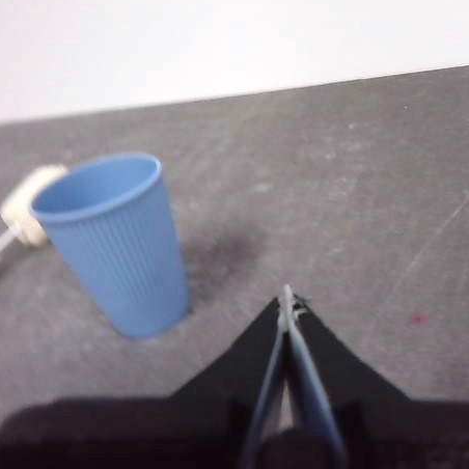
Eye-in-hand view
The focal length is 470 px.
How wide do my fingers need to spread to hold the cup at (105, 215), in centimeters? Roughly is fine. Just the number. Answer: 7
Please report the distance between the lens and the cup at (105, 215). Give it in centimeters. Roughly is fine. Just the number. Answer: 27
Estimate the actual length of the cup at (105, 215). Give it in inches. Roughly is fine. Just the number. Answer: 5
